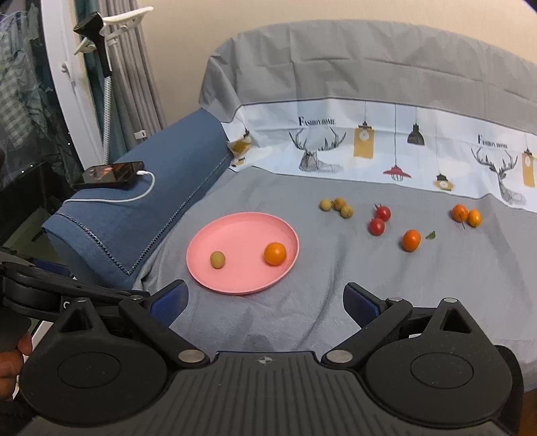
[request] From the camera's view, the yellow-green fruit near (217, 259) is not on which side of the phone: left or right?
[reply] left
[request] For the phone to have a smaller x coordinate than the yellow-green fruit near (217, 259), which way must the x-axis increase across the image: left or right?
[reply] right
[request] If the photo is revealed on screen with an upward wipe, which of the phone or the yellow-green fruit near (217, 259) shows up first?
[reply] the yellow-green fruit
